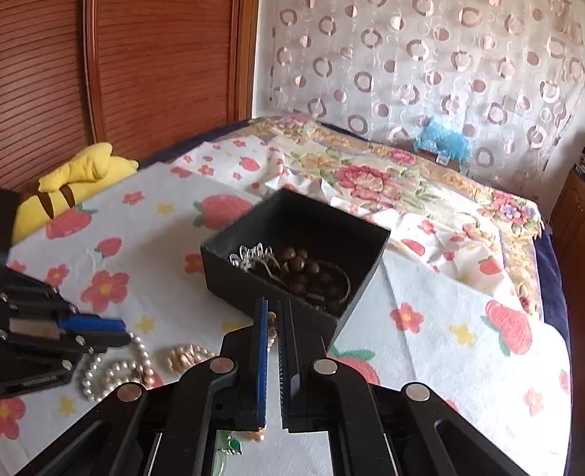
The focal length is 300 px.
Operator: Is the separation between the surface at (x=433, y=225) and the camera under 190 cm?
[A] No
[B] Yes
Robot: [B]
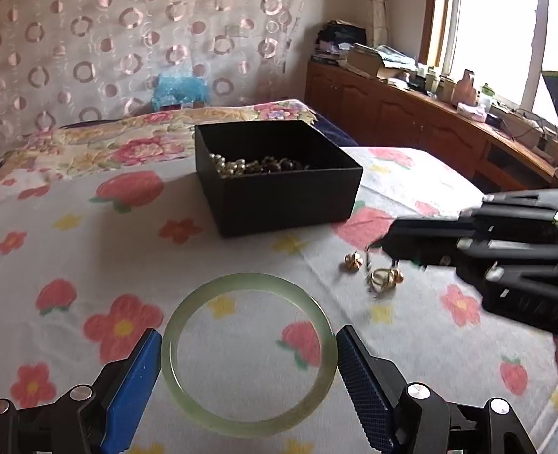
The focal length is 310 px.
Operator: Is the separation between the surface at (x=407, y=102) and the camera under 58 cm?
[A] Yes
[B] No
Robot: [B]
